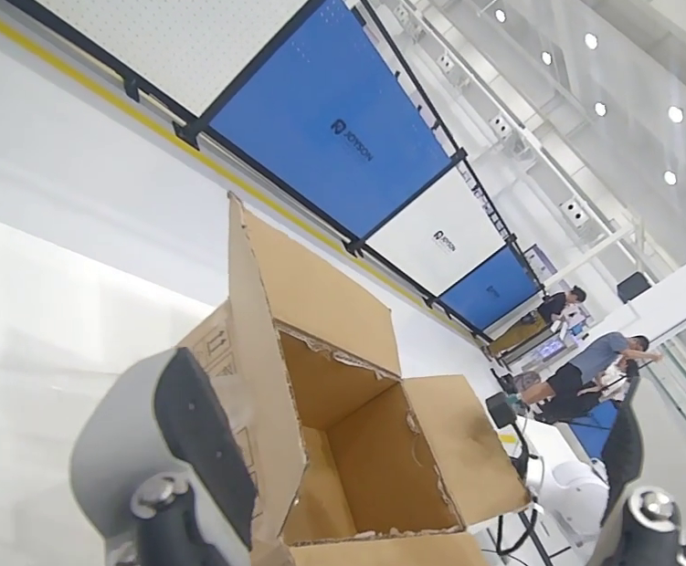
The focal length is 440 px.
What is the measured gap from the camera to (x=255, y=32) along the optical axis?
2.35m

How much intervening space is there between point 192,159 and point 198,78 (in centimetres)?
37.7

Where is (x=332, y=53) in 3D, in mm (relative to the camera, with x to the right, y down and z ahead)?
(-43, -1191, 2527)

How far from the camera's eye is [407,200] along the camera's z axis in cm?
346.9

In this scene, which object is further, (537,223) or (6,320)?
(537,223)

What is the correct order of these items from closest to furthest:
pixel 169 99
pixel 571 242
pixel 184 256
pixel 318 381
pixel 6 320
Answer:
pixel 6 320 → pixel 318 381 → pixel 184 256 → pixel 169 99 → pixel 571 242

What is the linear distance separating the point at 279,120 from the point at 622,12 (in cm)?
549.0

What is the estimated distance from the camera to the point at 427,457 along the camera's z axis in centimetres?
52.6

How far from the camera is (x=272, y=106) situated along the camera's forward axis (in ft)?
8.68

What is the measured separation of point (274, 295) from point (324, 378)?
14.2 centimetres

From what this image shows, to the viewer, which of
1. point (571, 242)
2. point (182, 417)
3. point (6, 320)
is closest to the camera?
point (182, 417)

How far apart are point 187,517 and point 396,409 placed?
53.0 centimetres

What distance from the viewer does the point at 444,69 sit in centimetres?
696.8

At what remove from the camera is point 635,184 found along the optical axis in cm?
629.9

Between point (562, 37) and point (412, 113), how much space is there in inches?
199.77

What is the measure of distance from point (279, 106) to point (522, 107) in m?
5.64

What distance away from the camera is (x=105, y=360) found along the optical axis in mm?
486

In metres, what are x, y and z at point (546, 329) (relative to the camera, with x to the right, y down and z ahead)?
(2.463, 0.532, 5.006)

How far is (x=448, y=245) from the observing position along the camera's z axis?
4.01 meters

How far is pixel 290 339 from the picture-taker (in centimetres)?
48.7

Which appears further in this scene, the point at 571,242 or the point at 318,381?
the point at 571,242

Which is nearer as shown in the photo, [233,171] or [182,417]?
[182,417]

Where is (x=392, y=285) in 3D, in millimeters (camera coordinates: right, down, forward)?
(452, 22, 4004)
